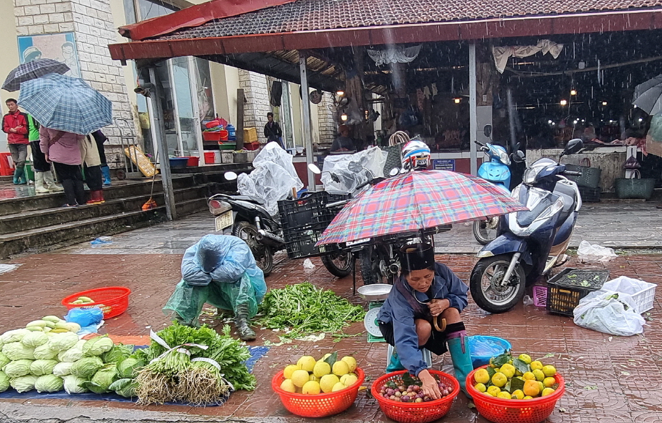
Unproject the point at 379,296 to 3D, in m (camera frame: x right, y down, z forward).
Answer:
(0.46, 0.80, 4.43)

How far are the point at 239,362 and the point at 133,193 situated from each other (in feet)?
27.5

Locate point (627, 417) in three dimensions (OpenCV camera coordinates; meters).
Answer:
(1.80, 1.25, 2.91)

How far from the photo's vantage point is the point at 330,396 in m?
2.96

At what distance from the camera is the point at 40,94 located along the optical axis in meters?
7.83

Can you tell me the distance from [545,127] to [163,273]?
11740 mm

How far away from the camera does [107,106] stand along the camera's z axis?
868 cm

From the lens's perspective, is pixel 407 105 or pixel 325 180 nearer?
pixel 325 180

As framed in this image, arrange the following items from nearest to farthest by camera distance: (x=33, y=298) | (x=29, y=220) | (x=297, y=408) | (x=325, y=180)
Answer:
(x=297, y=408) → (x=33, y=298) → (x=325, y=180) → (x=29, y=220)

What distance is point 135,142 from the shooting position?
40.1 ft

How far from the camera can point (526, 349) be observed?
3846 mm

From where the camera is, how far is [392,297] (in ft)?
9.97

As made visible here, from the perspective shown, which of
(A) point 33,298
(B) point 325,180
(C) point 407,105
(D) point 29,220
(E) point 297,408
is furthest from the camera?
(C) point 407,105

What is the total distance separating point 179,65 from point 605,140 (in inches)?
502

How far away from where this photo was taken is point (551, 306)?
4.48m

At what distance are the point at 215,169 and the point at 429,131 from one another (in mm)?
6643

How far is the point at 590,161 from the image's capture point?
10767 millimetres

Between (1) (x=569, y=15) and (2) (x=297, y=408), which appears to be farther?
(1) (x=569, y=15)

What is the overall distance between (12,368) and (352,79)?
9.48 metres

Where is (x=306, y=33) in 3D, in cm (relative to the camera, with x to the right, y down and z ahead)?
(-43, -313, 831)

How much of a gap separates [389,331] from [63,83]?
790 centimetres

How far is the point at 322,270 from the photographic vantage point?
254 inches

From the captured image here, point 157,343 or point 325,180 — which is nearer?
point 157,343
